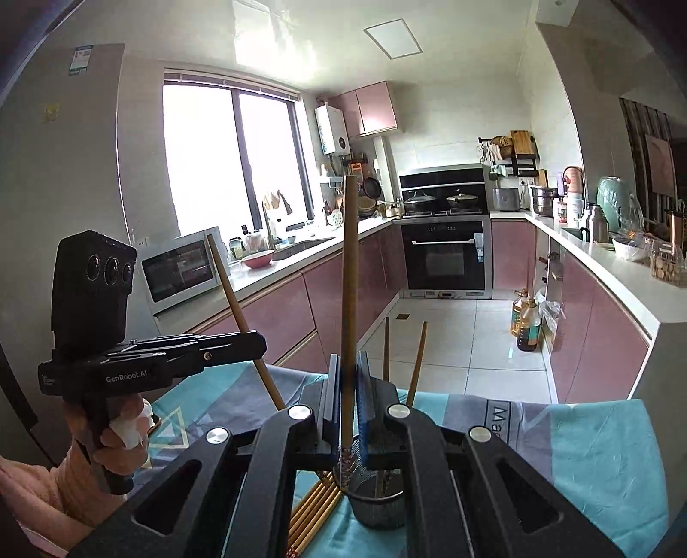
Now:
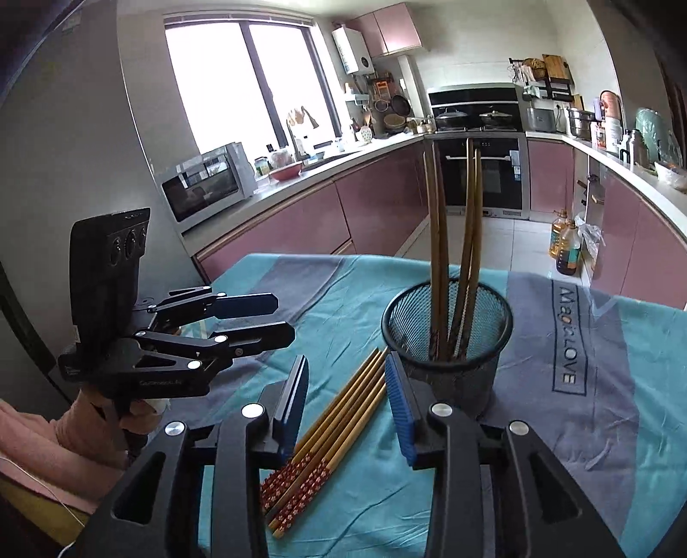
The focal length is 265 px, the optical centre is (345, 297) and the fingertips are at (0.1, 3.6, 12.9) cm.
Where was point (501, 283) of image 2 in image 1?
[440, 408]
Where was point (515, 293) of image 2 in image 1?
[452, 416]
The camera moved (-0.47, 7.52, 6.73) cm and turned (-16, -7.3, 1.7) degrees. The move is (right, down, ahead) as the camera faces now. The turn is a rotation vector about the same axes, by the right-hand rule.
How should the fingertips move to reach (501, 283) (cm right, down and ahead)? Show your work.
Same point in image 1: (440, 408)
Lens distortion: too large to triangulate
Depth ~ 28.6 cm
Right of the camera ~ 19.3 cm
Down from the camera ~ -1.8 cm
From the fingertips = (right, down, depth) - fingertips = (19.3, -1.8, 28.6) - (0.1, 3.6, 12.9) = (19.2, -5.4, 15.7) cm
Would closing now pinch that exact spot? no
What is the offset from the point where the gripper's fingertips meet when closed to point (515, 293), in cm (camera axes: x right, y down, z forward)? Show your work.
Same point in image 1: (452, 416)
Lens distortion: too large to triangulate
Depth ~ 26.6 cm
Right of the camera ~ 20.0 cm
Down from the camera ~ -0.4 cm
From the fingertips = (right, down, depth) - fingertips = (20.0, -0.4, 26.6) - (0.1, 3.6, 12.9) = (19.9, -4.0, 13.7) cm
Would closing now pinch that exact spot? no
